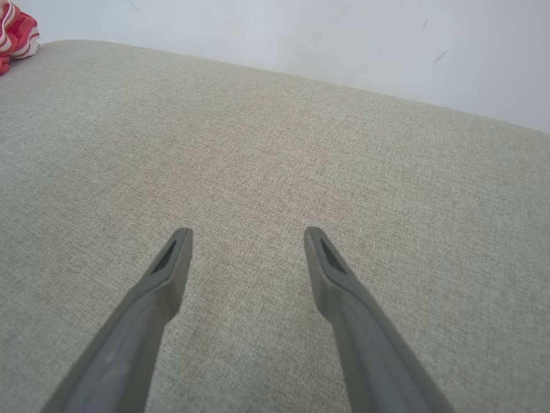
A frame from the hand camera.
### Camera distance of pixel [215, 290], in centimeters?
It's 13.0 centimeters away.

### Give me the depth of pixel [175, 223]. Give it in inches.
I'd estimate 6.0 inches.

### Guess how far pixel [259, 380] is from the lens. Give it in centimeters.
About 10.9 centimeters.

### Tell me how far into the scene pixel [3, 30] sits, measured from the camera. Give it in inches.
It's about 12.2 inches away.

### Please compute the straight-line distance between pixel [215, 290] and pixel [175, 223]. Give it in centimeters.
Looks like 4.7 centimeters.

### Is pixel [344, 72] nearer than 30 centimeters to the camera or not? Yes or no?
No

